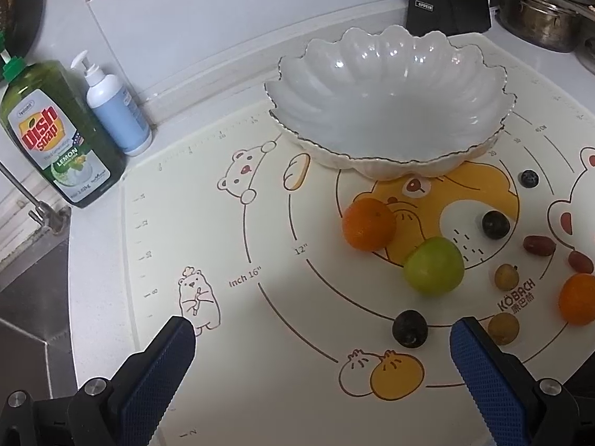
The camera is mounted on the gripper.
### Once the picture is given a quarter turn to the left, is the dish soap bottle at (58, 135) positioned higher or lower than the orange at (369, 224)?
Lower

### Looking from the camera, should the label 'the dark plum is on the left of the dish soap bottle at (58, 135)' be rejected?
Yes

### To put the green fruit at (433, 265) at the image centre by turning the camera, should the camera turn left or right?
Right

